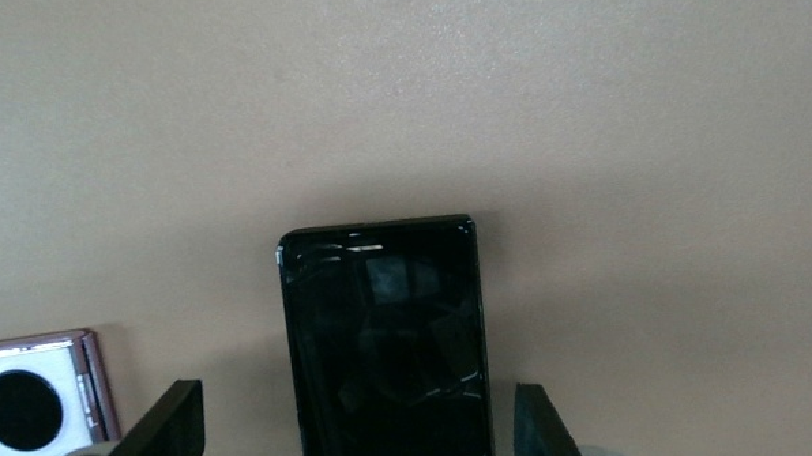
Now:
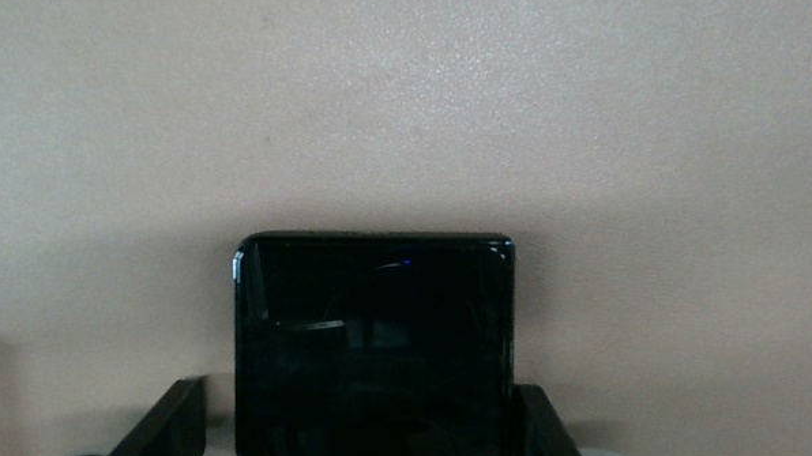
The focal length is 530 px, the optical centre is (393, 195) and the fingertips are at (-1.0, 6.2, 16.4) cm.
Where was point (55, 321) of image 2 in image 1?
[154, 309]
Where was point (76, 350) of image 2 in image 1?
[172, 328]
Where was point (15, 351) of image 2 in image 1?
[130, 332]
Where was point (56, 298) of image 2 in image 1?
[153, 292]
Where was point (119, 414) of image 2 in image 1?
[209, 371]
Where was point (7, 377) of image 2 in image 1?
[127, 351]
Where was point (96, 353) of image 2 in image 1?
[186, 328]
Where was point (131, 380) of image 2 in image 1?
[213, 346]
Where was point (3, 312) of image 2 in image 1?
[117, 305]
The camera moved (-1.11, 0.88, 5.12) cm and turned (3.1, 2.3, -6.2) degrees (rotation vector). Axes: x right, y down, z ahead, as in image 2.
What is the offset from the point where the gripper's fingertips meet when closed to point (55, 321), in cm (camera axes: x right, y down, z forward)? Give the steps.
In image 1: (154, 309)
Lens distortion: small
With the camera's turn undone = (154, 309) rotated by (-3.1, -2.3, 6.2) degrees = (112, 313)
Disparity in x = 112 - 55 = 57 px
Pixels from centre = 112 - 393 = -281 px
Depth = (focal length × move right - pixels from centre × move ahead) / disparity = (530 × (-1.11) - (-281) × 5.12) / 57 = (-588.3 - (-1438.72)) / 57 = 850.42 / 57 = 14.9 cm
Right of the camera = (x - centre x) × depth / focal length = (55 - 393) × 14.9 / 530 = -9.5 cm
Down from the camera = (y - centre y) × depth / focal length = (321 - 195) × 14.9 / 530 = 3.5 cm
Offset = (right, down, depth) - fingertips = (-9.5, 3.5, 14.9) - (-1.0, 6.2, 16.4) = (-8.5, -2.7, -1.5) cm
Between the fingers? no
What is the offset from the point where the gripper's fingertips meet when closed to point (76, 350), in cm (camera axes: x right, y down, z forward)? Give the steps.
In image 1: (172, 328)
Lens distortion: small
With the camera's turn undone = (172, 328) rotated by (-3.1, -2.3, 6.2) degrees = (128, 335)
Disparity in x = 128 - 76 = 52 px
Pixels from centre = 128 - 393 = -265 px
Depth = (focal length × move right - pixels from centre × move ahead) / disparity = (530 × (-1.11) - (-265) × 5.12) / 52 = (-588.3 - (-1356.8)) / 52 = 768.5 / 52 = 14.8 cm
Right of the camera ≈ -9.0 cm
Down from the camera ≈ 4.4 cm
Offset = (right, down, depth) - fingertips = (-9.0, 4.4, 14.8) - (-1.0, 6.2, 16.4) = (-8.0, -1.8, -1.6) cm
Between the fingers? no
